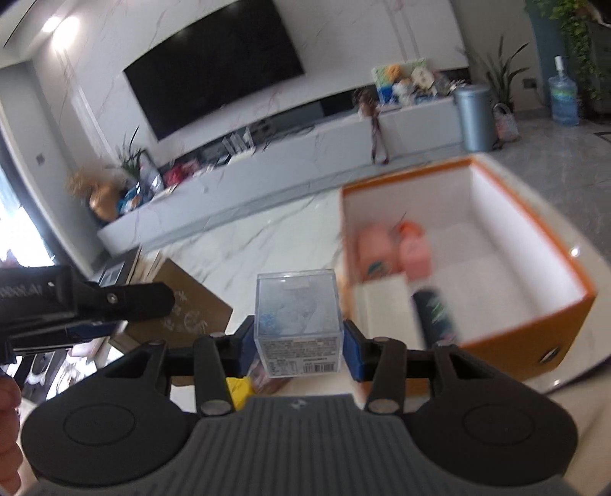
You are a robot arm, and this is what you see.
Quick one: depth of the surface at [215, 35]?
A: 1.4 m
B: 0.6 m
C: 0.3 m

A

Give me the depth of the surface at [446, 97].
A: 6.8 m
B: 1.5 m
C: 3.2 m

B

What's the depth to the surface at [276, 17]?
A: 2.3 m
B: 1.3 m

B

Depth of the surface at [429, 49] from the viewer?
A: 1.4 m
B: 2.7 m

A

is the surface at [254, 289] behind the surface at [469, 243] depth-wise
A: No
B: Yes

B

